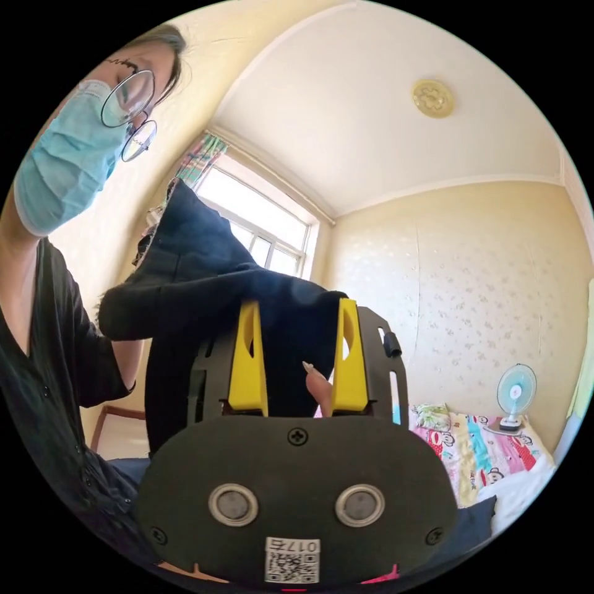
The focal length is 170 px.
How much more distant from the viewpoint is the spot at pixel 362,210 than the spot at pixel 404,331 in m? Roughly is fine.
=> about 0.7 meters
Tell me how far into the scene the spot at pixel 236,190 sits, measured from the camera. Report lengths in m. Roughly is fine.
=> about 1.7 meters
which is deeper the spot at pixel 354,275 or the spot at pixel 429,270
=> the spot at pixel 354,275
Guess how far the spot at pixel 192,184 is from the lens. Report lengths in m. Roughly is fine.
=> about 1.1 meters
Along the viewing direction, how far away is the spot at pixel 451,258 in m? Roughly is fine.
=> about 1.3 meters
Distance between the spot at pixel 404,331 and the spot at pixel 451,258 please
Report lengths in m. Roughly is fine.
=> about 0.9 meters
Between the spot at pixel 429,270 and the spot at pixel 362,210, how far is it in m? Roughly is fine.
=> about 1.3 meters
